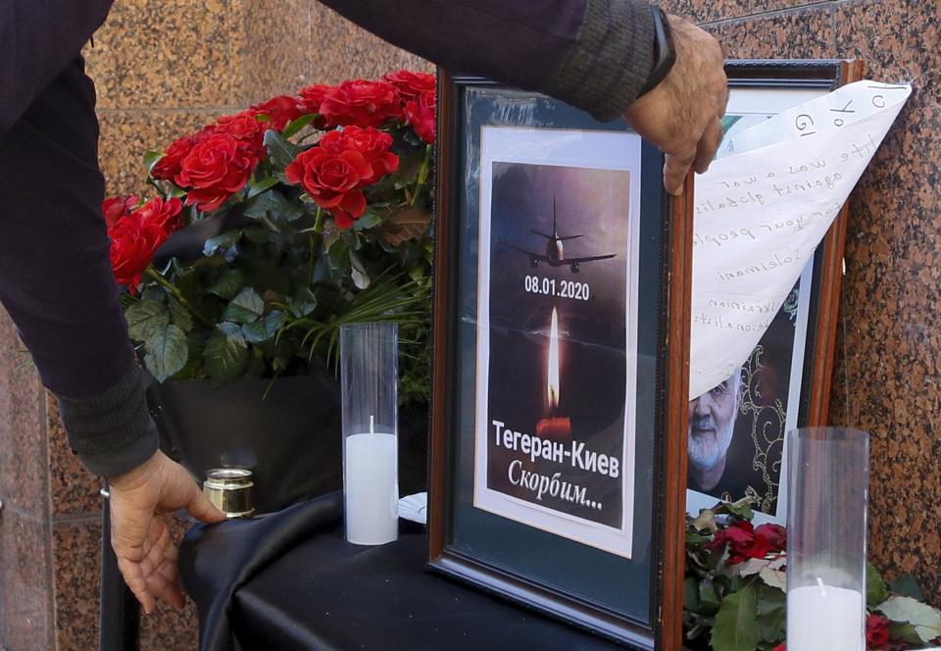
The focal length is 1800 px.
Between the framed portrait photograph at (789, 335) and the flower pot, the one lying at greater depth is the flower pot.
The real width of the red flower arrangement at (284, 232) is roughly 0.40 meters.
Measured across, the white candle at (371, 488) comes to 0.05 meters.
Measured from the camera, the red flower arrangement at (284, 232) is 1.96 meters away.
